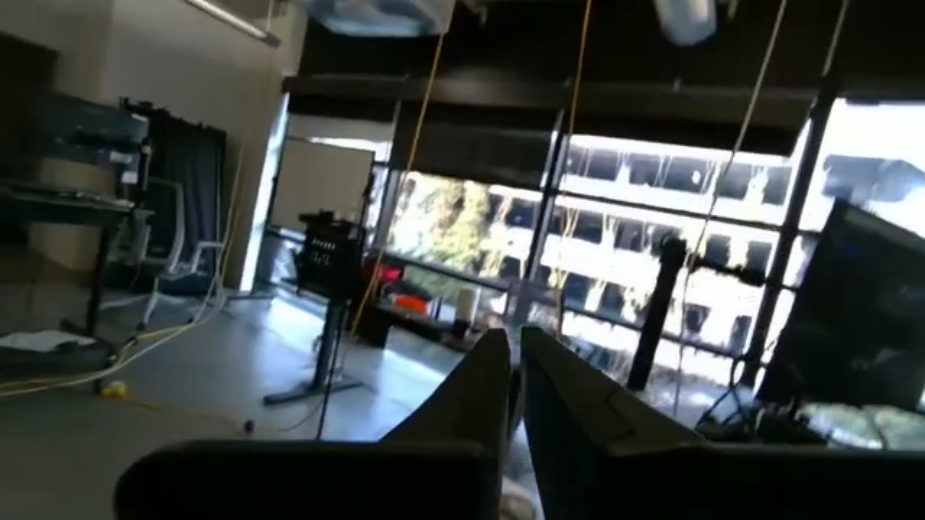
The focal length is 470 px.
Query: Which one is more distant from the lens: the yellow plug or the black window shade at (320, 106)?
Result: the black window shade
